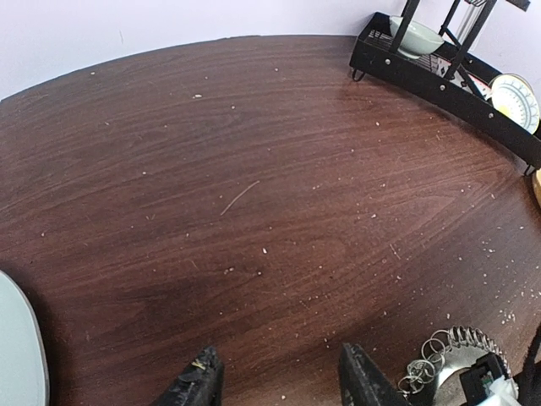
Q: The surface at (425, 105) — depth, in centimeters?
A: 43.0 centimeters.
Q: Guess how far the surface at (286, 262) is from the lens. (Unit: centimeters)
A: 24.7 centimeters.
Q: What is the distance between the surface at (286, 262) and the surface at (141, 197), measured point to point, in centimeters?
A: 15.5 centimeters.
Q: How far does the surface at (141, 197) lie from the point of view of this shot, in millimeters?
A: 261 millimeters.
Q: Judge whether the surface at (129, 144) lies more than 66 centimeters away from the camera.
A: Nope.
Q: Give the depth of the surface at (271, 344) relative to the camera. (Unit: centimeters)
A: 20.9 centimeters.
